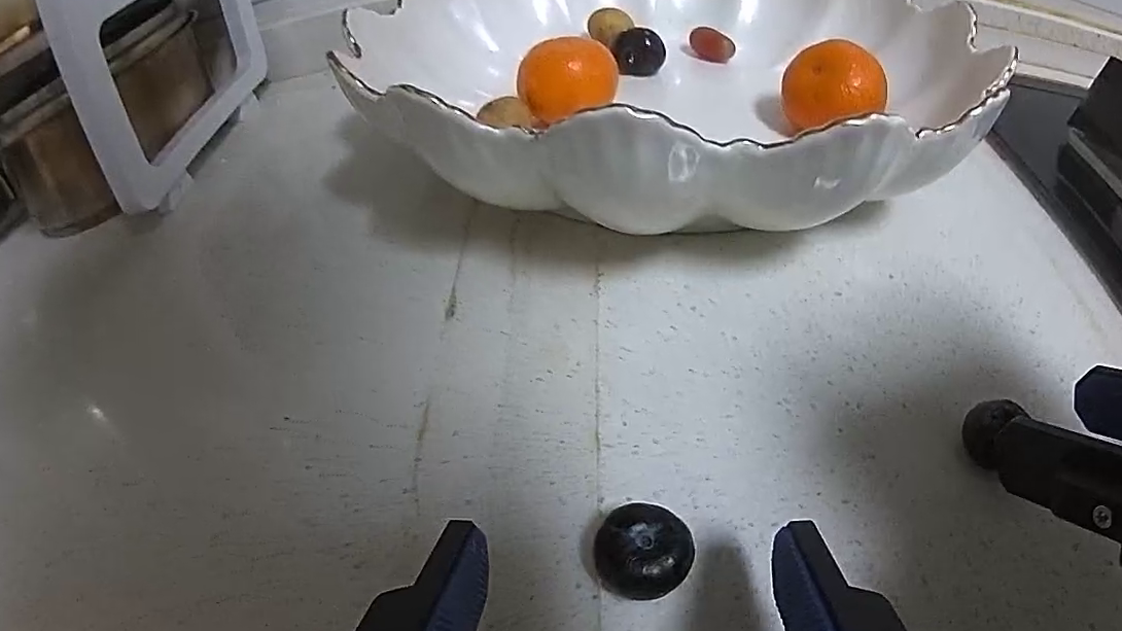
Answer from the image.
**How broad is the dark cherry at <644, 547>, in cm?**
2.2 centimetres.

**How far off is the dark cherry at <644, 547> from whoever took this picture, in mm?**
133 millimetres.

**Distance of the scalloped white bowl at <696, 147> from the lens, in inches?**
5.8 inches.

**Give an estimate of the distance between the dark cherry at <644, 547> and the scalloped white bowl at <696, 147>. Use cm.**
9.4 centimetres.

